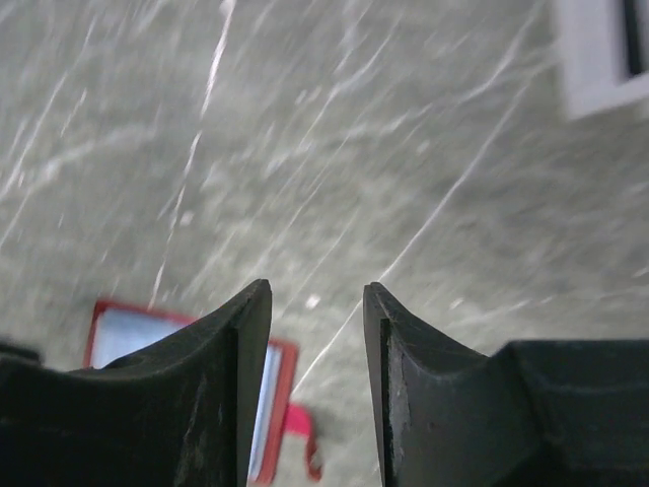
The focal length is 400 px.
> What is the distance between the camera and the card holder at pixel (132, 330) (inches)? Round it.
11 in.
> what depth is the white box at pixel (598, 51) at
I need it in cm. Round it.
24 cm.
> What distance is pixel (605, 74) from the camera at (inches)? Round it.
9 in.
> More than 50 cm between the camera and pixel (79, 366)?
No.
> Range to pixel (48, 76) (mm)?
312 mm.
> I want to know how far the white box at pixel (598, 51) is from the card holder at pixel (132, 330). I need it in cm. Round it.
36 cm.
